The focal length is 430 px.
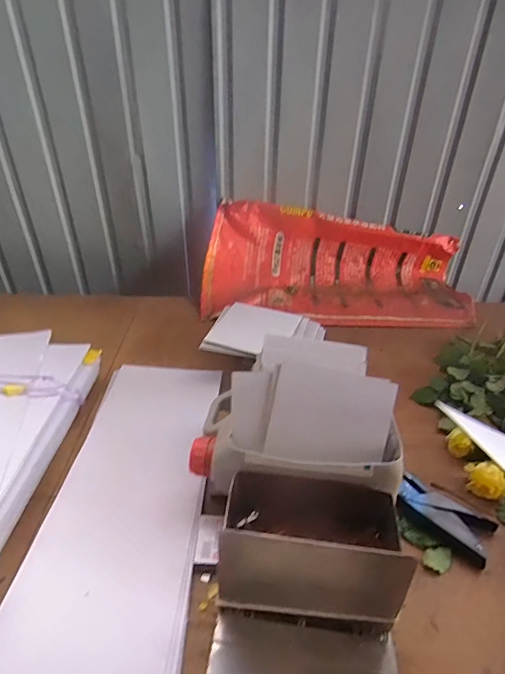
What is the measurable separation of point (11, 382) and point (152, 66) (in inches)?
31.28

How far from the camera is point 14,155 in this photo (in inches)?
45.05

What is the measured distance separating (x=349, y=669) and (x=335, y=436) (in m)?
0.253

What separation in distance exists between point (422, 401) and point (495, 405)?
127 mm

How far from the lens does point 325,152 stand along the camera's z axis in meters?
1.184

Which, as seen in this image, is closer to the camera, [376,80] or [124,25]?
[124,25]

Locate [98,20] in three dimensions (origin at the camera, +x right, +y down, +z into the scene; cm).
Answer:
(-34.6, -71.2, 96.5)

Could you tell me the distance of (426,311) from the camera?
107.8 centimetres

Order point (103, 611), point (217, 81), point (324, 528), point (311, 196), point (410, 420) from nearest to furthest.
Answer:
point (103, 611) < point (324, 528) < point (410, 420) < point (217, 81) < point (311, 196)

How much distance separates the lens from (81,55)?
3.303 ft

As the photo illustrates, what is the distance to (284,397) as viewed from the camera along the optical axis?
58.8 centimetres

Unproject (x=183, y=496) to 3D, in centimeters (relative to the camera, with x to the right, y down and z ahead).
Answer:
(-10.3, 23.8, 63.8)

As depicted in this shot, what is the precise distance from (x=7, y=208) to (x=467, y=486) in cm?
131.2

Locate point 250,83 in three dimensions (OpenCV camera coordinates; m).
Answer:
(-0.006, -0.622, 1.054)

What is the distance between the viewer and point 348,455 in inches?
22.39

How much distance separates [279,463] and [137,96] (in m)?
0.953

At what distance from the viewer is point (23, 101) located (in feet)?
3.518

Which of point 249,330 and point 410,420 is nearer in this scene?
point 410,420

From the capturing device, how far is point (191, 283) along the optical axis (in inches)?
51.69

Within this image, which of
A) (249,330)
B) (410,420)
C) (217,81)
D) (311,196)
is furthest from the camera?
(311,196)

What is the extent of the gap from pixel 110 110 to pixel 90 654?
1.105 metres

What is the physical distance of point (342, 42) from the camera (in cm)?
104.0
